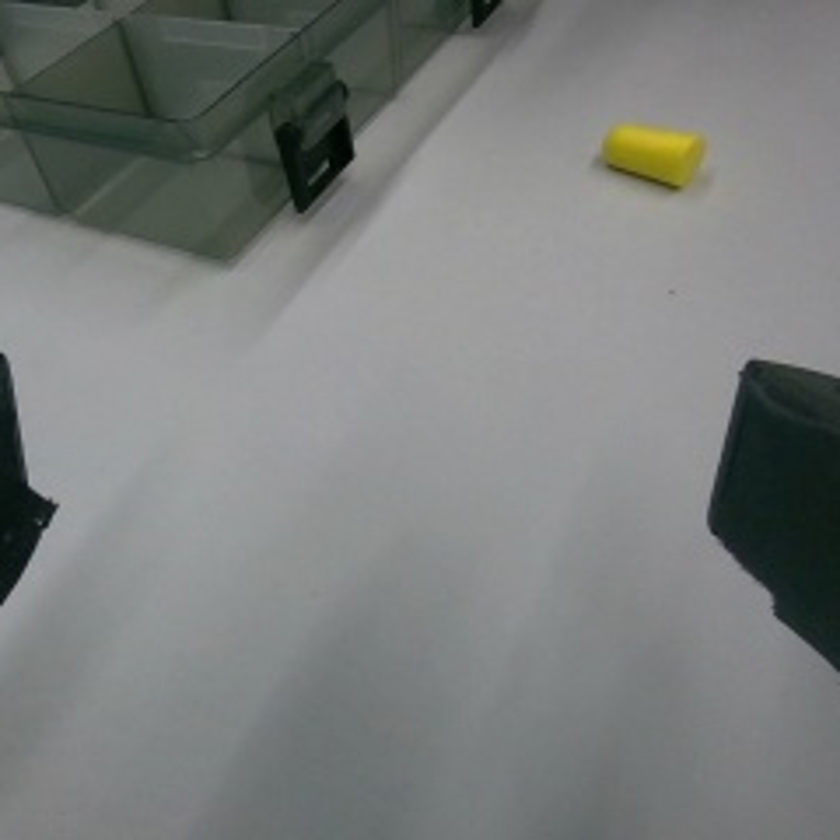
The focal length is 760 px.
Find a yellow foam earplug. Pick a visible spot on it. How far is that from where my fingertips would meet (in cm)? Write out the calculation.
Where the fingertips would meet: at (384, 463), depth: about 11.2 cm
Yellow foam earplug: at (656, 152), depth: about 19.4 cm
Ahead = object depth - fingertip depth = 19.4 - 11.2 = 8.2 cm
Right of the fingertips: about 7.8 cm
Down from the fingertips: about -7.5 cm
Total distance = sqrt(ahead^2 + right^2 + down^2) = sqrt(8.2^2 + 7.8^2 + (-7.5)^2) = 13.6 cm
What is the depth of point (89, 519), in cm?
15.5
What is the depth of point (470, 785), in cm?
11.3
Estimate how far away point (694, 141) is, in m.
0.190
